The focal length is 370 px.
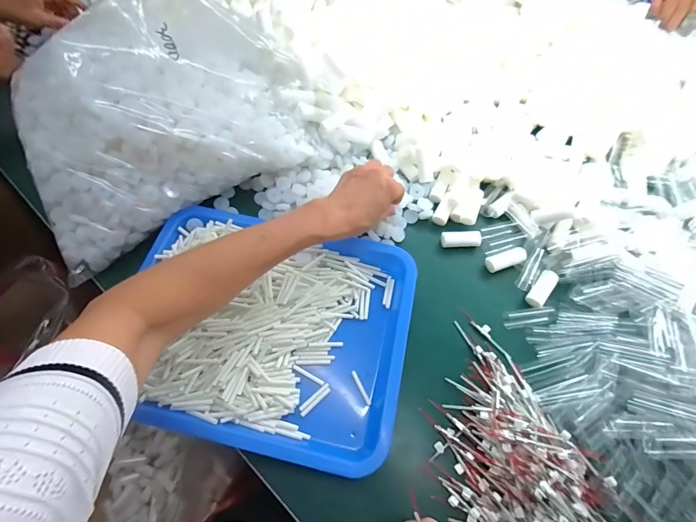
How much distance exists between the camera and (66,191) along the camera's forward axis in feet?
1.405

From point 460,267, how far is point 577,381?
18.9 centimetres

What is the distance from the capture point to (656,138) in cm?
53.1

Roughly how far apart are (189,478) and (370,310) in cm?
67.6

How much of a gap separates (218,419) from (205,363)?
6.0cm

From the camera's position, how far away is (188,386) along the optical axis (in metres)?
0.390

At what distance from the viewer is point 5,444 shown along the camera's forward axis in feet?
0.618

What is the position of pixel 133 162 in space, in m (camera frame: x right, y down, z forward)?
(-0.257, -0.118, 0.438)

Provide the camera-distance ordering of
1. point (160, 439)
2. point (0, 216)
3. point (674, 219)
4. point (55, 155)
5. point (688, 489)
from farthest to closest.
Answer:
point (160, 439) > point (0, 216) > point (674, 219) > point (55, 155) > point (688, 489)

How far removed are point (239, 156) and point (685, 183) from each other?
2.007 feet

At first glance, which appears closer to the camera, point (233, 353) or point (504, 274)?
point (233, 353)

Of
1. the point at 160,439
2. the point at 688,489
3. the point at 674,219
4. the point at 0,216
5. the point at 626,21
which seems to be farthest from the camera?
the point at 160,439

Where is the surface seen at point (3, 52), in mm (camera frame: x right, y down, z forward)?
(-522, -316, 554)

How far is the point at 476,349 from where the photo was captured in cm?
43.2

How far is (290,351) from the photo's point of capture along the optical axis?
1.372ft

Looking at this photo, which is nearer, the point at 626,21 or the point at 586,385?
the point at 586,385

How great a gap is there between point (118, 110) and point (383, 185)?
0.320 metres

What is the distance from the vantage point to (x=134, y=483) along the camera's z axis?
2.735 feet

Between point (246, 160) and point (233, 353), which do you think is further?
point (246, 160)

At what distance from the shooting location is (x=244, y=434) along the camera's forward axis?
1.237 feet

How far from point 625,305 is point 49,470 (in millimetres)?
543

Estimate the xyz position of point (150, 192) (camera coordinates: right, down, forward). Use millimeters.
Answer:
(-246, -86, 456)

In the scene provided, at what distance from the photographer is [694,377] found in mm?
352
